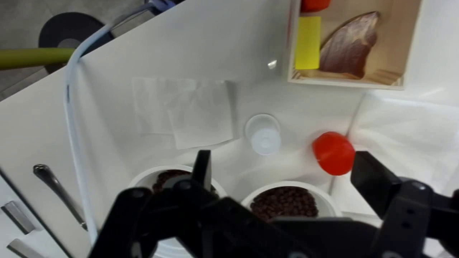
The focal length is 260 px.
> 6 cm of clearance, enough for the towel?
no
